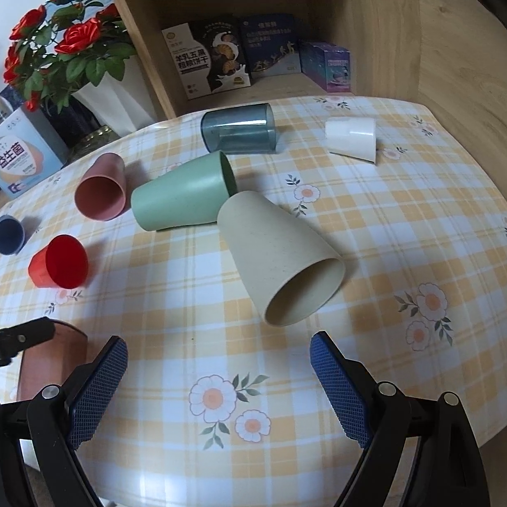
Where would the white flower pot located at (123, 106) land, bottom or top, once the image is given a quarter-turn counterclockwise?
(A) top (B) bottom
(B) bottom
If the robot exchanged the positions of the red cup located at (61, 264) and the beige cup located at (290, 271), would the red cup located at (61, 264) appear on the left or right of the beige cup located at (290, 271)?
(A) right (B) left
(A) right
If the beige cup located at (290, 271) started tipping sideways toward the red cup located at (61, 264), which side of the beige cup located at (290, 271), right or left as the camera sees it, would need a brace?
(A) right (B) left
(B) left
